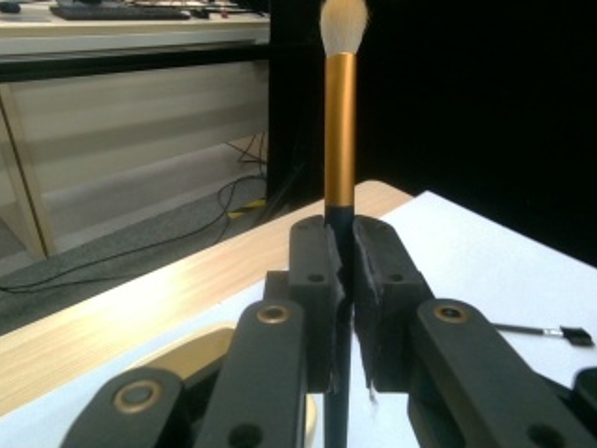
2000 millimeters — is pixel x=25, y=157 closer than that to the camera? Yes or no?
Yes
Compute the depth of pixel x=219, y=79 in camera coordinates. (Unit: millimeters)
I'd say 1572 millimeters.
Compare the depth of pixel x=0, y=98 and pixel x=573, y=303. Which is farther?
Pixel x=0, y=98 is the more distant one.
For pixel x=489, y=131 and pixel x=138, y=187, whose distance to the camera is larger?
pixel x=138, y=187
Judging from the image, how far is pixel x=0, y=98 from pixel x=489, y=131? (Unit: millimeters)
Roughly 1275 millimeters.
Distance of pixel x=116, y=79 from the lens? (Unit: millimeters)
About 1285 millimeters.
